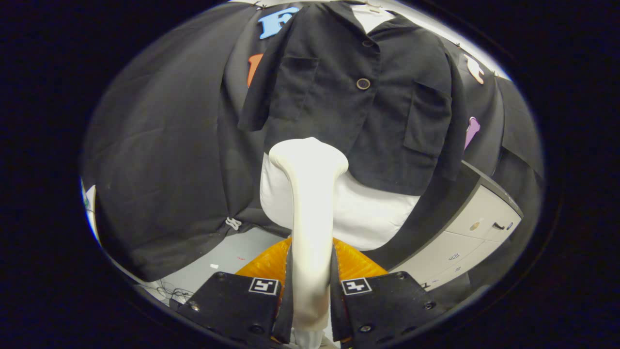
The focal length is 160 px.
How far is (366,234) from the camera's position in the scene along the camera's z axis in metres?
0.31

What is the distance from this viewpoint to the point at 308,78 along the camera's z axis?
0.23 metres

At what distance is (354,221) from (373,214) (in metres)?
0.04

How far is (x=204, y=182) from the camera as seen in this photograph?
75.4 centimetres

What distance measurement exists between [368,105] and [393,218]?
0.842 feet

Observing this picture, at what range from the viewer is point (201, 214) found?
0.81 metres

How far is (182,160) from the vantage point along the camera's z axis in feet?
1.87

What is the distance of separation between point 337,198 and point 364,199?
5.3 cm

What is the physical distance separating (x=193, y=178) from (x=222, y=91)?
0.55 m

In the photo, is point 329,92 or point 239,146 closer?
point 329,92

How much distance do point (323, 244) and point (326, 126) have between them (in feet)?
0.68

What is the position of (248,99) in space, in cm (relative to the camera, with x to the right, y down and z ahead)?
(-13.9, -18.5, 26.7)

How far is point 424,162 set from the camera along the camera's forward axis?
0.23m

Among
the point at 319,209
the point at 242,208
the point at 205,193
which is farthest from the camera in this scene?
the point at 242,208

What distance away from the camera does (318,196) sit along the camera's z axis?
0.13 meters

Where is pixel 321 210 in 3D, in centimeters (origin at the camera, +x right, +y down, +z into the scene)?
(0.6, 3.2, 12.6)

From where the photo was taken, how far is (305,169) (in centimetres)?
14.7

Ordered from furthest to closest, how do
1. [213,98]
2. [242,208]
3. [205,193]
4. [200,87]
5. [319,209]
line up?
[242,208], [205,193], [213,98], [200,87], [319,209]

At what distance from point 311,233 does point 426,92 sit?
0.31 m

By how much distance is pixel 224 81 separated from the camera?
1.716 feet

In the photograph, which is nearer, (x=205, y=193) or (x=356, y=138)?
(x=356, y=138)

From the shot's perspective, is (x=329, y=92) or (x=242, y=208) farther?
(x=242, y=208)

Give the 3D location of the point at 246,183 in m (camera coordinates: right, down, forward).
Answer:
(-0.477, 0.055, 1.030)
